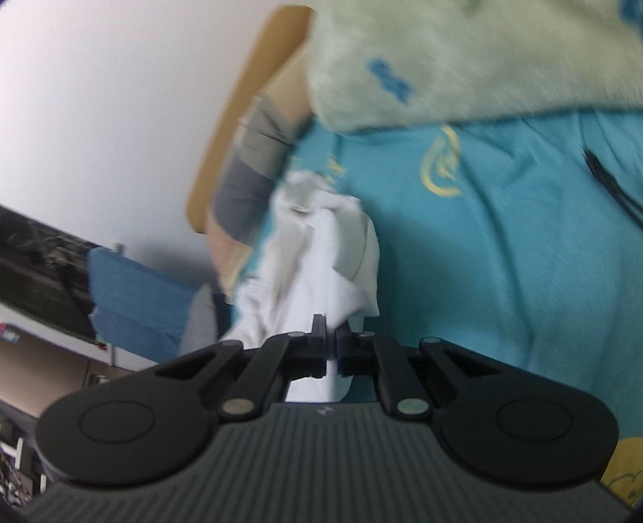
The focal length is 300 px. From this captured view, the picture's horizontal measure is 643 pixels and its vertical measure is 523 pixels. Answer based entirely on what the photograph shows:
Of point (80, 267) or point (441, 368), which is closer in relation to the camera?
point (441, 368)

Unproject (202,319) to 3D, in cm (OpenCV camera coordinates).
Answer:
(-43.1, 23.1, 96.0)

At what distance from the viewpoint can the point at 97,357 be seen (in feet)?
4.69

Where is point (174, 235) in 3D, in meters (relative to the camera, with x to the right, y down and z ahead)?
(-0.633, -0.075, 1.128)

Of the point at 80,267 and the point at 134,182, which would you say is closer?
the point at 134,182

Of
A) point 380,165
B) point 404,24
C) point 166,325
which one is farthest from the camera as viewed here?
point 166,325

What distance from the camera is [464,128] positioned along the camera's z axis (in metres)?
0.25

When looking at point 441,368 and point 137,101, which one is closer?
point 441,368

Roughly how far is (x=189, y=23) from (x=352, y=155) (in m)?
0.82

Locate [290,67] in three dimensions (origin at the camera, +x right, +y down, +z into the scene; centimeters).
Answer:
(-8.0, -41.5, 57.3)

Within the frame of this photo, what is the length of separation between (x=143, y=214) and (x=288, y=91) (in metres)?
0.84

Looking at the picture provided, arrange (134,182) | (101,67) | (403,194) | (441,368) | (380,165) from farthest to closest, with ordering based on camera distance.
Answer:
(134,182) > (101,67) > (380,165) > (403,194) > (441,368)

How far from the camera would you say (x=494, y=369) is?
6.7cm

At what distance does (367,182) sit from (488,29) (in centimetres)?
24.1

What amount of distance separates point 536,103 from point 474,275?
0.473 ft

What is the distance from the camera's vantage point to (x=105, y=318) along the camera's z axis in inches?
45.58

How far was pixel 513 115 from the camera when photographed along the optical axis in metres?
0.19

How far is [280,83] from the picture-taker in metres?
0.58

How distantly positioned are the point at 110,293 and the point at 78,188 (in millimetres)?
466

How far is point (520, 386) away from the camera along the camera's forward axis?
5.6cm

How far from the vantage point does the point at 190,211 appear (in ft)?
3.26

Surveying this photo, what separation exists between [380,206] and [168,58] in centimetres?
93.5

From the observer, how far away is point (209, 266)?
125.0cm
